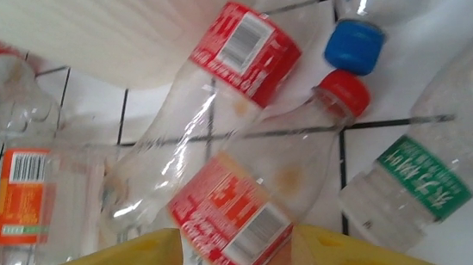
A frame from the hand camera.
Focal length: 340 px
- If you stood opposite the camera facing the lens, which side is the red cap seen at (x=344, y=84) on, left or right?
= left
- To get the red cap seen at (x=344, y=84) out of the picture by the shortest sideways route, do I slide it right or left?
= right
